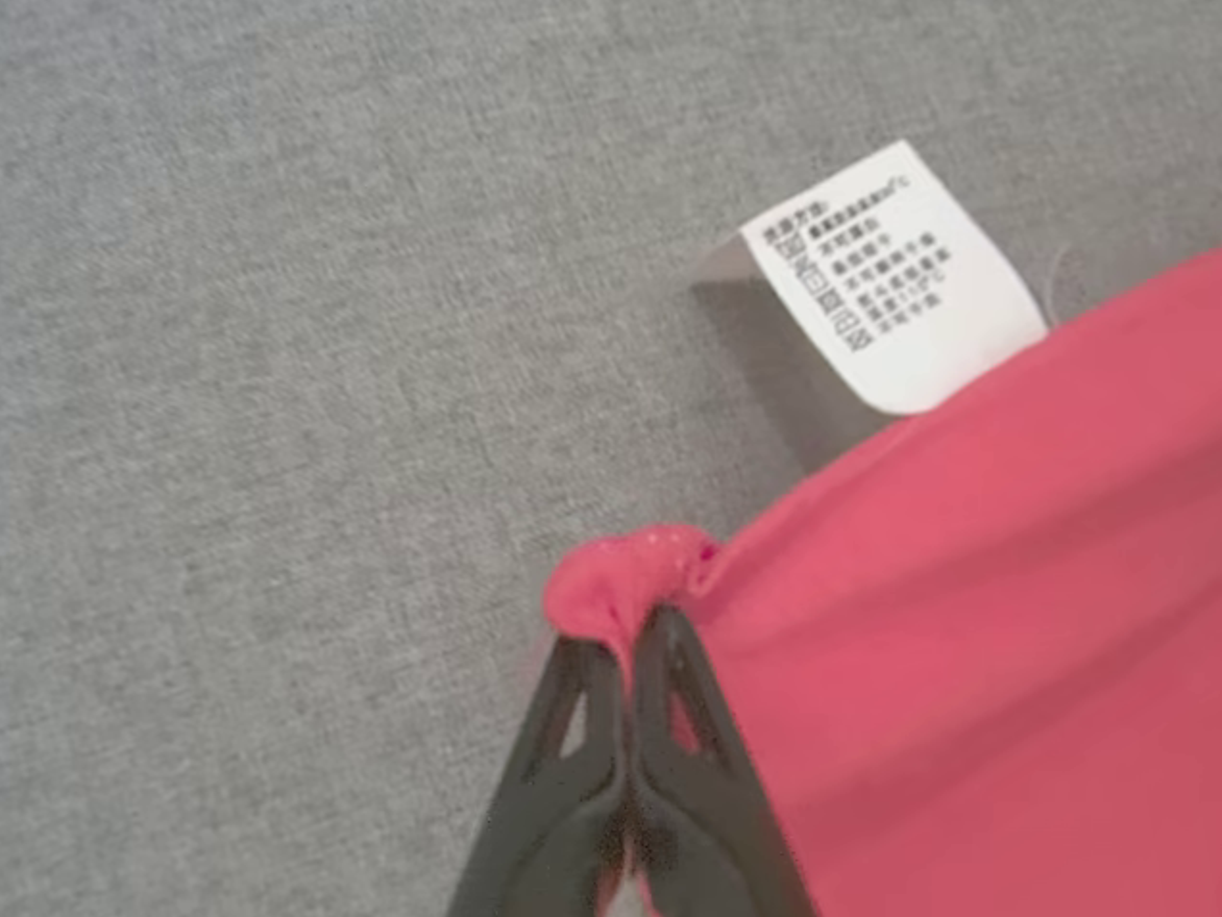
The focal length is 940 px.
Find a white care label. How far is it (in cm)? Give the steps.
Location: (896, 281)
Endpoints: (817, 185), (970, 380)
Span in the image = √((970 - 817)² + (380 - 185)²) = 248 px
True span ≈ 3.3 cm
Depth = focal length × true span / span in the image = 940 × 3.3 / 248 = 12.5 cm
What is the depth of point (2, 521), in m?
0.134
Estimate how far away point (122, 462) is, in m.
0.138
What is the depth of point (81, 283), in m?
0.140
